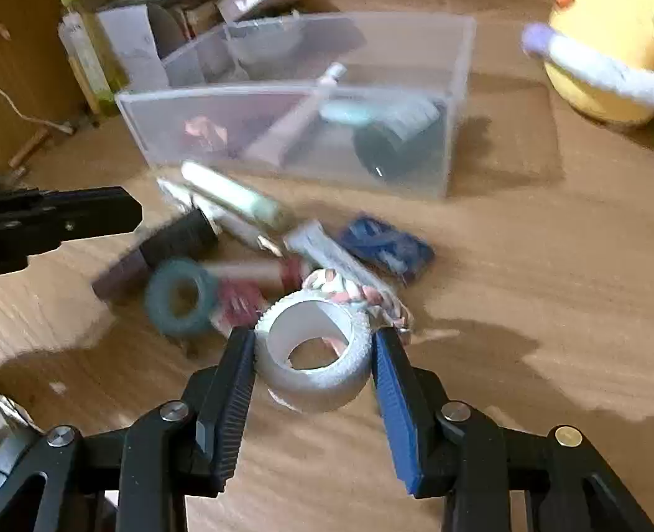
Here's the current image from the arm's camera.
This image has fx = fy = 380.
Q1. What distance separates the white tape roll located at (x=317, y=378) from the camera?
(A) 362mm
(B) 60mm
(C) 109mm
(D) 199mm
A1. C

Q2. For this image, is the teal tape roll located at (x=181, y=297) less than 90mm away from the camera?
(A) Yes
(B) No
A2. B

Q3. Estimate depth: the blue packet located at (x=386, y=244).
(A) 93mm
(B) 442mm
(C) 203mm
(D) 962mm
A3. C

